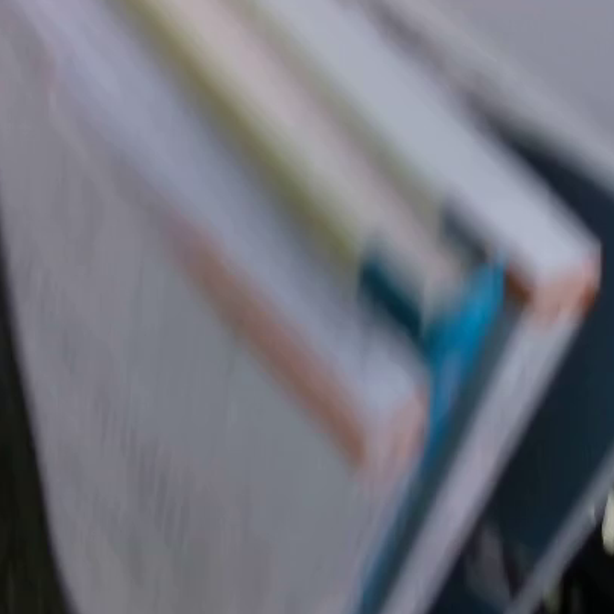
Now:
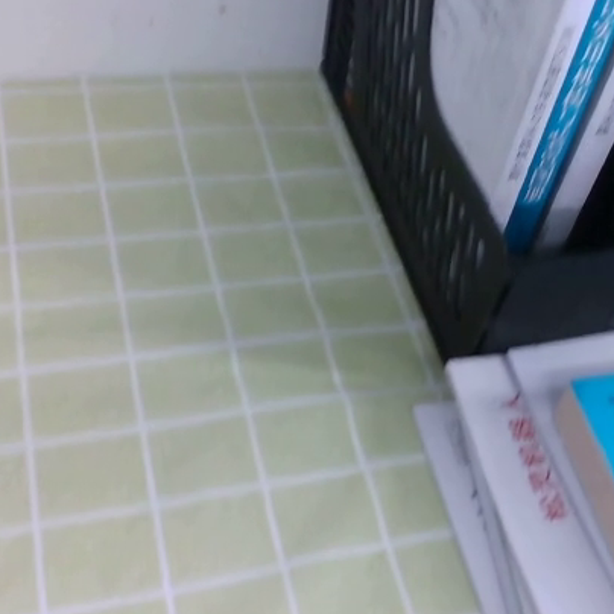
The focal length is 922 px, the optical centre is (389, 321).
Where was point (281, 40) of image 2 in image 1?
out of view
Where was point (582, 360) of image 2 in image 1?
out of view
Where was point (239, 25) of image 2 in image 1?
out of view
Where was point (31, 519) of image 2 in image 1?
out of view
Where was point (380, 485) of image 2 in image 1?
out of view
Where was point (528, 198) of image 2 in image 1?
out of view
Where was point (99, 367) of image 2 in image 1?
out of view
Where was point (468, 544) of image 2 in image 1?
out of view
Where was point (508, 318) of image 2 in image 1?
out of view
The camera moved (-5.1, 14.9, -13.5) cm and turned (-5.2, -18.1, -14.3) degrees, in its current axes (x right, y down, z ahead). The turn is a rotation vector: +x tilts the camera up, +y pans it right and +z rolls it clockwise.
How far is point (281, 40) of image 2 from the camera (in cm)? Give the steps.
Match in image 1: out of view, so can't triangulate
Depth ≈ 60.5 cm
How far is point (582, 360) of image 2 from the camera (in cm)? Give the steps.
Match in image 1: out of view, so can't triangulate
Depth ≈ 46.6 cm
